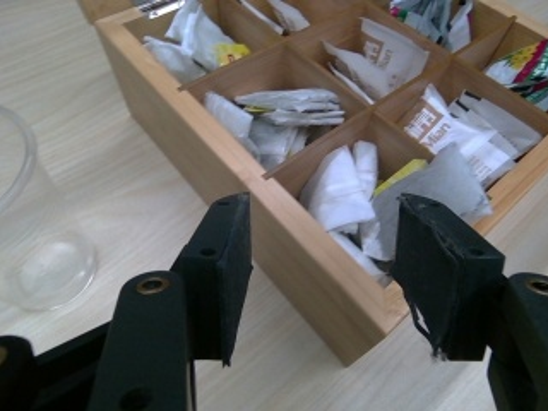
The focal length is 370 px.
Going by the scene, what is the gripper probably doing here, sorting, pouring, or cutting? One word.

Sorting

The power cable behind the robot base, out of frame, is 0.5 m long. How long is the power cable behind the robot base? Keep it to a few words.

0.5 m

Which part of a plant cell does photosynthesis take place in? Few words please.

In the chloroplasts

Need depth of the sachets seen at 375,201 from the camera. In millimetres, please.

Around 176 mm.

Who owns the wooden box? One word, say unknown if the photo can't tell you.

Unknown

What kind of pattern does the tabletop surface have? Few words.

Light wood grain

